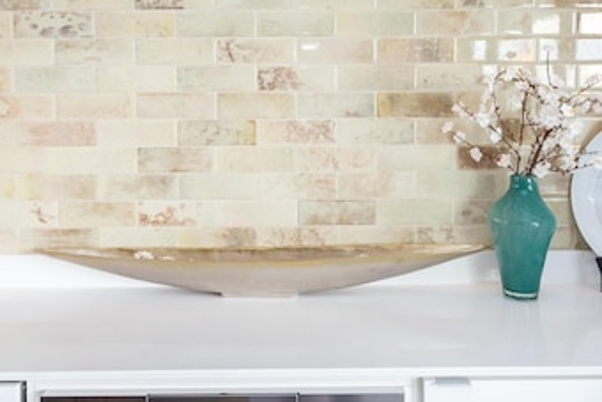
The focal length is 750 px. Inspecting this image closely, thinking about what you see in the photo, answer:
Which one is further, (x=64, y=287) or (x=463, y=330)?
(x=64, y=287)

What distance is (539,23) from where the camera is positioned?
207 cm

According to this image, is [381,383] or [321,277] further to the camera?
[321,277]

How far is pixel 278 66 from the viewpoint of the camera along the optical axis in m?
2.08

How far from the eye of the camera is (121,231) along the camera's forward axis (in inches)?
84.9

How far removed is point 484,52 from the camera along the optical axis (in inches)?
81.8

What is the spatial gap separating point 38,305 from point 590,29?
169 cm

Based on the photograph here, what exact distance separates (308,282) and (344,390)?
0.52 metres

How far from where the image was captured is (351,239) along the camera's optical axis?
84.9 inches

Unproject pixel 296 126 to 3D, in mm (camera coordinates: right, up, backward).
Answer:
(-12, 212, -2110)

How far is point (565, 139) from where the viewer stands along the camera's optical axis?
1909mm

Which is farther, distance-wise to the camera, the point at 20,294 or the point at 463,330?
the point at 20,294

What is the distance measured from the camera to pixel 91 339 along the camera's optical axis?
1.72m

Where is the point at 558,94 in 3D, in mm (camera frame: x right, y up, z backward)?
(670, 276, -1904)

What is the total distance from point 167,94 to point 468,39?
0.87m

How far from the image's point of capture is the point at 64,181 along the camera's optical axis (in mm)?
2134

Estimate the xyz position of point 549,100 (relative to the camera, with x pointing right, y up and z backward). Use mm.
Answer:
(646, 262, -1903)

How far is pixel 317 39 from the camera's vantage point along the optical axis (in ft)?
6.81

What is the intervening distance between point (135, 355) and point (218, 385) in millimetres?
198

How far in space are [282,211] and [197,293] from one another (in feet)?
1.07

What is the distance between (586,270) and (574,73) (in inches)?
22.3
